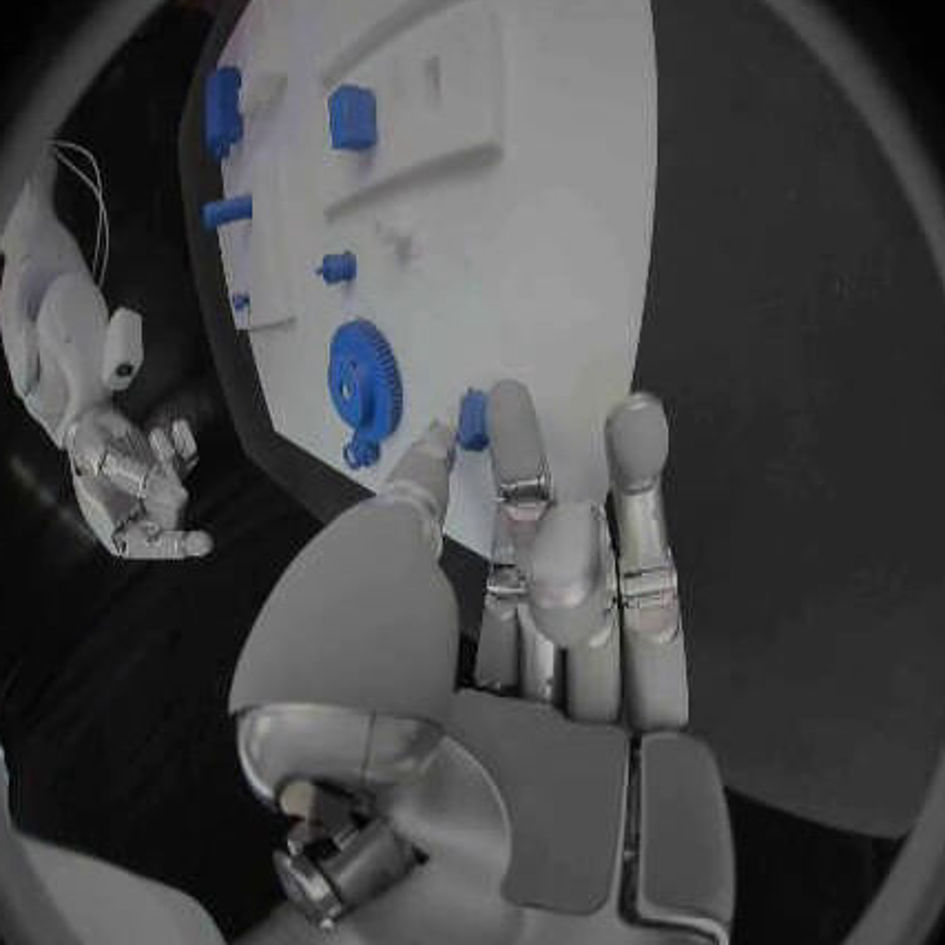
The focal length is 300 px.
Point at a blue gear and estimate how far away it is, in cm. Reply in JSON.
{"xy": [364, 370], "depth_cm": 14.8}
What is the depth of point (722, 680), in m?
0.120
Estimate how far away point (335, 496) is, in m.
0.310
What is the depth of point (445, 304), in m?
0.119
